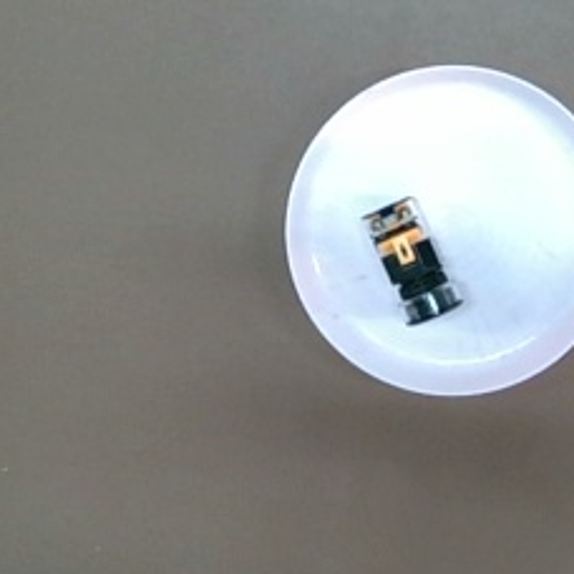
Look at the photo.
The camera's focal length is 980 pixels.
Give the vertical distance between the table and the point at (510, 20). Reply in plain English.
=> It's 0.0 inches up.
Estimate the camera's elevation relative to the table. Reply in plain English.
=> The camera is at 21.9 inches.
